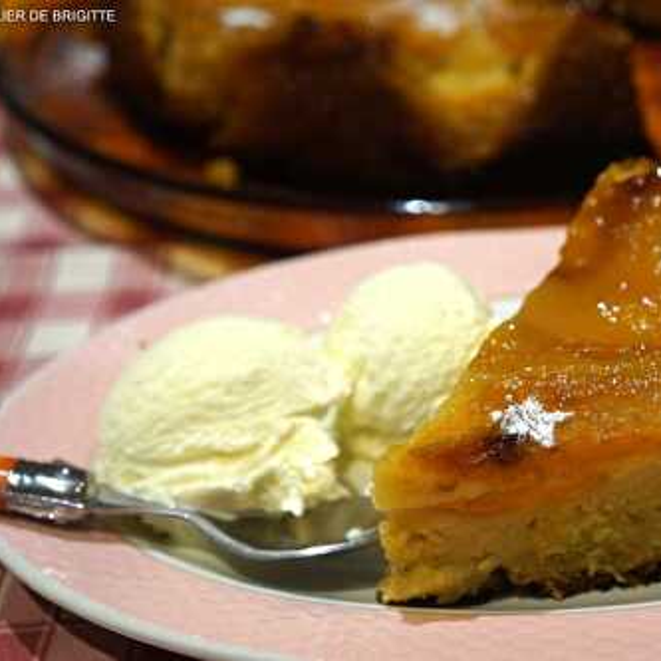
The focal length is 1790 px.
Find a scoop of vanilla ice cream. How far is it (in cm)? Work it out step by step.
Pixel: (225, 419)
Edges: (100, 431), (336, 407)
Span in pixels = sqrt((336 - 100)^2 + (431 - 407)^2) = 237 px
Actual span ≈ 5.2 cm
Distance from the camera = focal length * actual span / span in pixels = 1790 * 5.2 / 237 = 39.3 cm
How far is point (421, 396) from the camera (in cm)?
40.2
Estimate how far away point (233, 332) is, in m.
0.399
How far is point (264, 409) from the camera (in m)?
0.393
